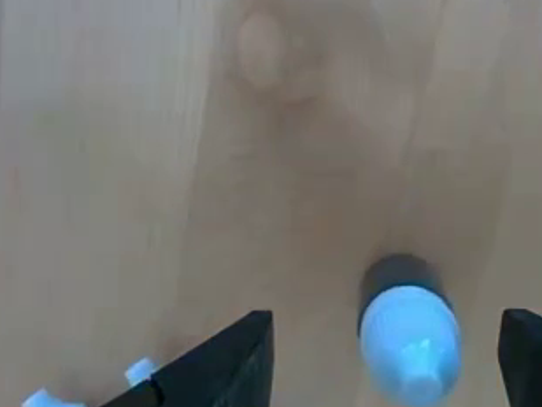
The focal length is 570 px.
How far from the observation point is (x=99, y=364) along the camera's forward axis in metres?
0.14

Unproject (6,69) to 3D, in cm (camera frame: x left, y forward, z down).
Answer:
(5.7, 13.0, -2.9)

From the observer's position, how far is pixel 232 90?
12.5 centimetres

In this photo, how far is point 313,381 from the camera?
0.13 meters

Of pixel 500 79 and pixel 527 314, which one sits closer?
pixel 527 314

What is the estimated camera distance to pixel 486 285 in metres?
0.12

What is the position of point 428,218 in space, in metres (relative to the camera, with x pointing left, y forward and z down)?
(-0.035, 0.123, 0.003)

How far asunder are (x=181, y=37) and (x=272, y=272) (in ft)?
0.18

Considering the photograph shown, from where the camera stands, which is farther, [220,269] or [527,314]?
[220,269]

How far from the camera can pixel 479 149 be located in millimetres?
120

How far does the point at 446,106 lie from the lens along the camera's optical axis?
0.12 metres

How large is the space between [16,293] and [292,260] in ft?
0.21

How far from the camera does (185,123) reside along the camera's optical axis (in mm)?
127

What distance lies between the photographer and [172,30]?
125 mm

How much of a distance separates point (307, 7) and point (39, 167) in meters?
0.07

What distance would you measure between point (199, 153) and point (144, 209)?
18mm

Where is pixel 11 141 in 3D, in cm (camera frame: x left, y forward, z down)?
(5.7, 13.1, -1.4)

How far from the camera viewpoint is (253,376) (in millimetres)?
87

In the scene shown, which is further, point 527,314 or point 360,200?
point 360,200
